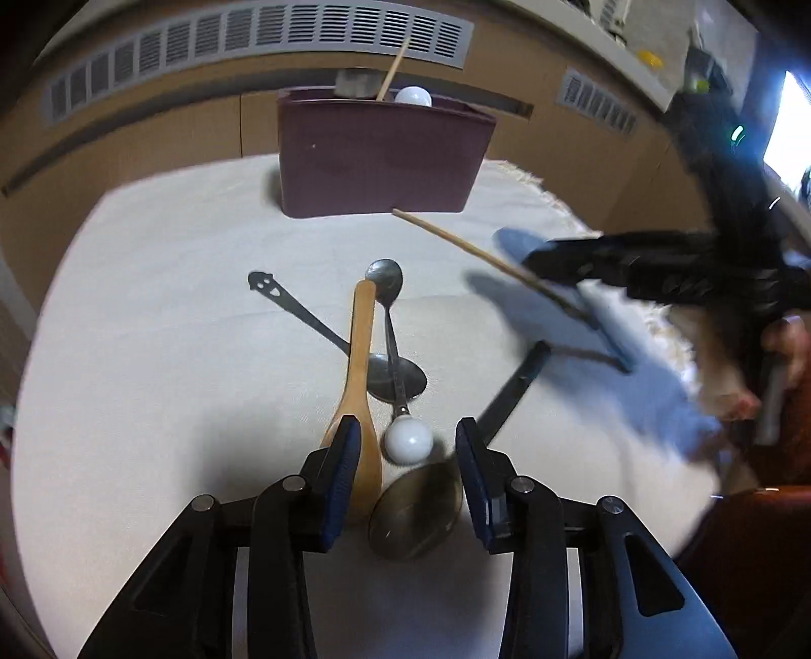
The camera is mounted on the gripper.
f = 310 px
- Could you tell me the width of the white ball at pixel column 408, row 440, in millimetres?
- 22 millimetres.
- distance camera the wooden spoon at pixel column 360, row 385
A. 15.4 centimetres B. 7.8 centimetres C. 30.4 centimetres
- A
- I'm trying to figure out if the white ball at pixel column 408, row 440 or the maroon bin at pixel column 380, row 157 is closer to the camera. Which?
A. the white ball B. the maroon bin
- A
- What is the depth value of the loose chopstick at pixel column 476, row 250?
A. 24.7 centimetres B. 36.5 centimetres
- A
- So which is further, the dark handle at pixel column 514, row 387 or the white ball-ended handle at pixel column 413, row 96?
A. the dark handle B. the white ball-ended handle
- B
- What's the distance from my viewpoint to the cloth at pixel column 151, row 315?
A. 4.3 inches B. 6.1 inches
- B
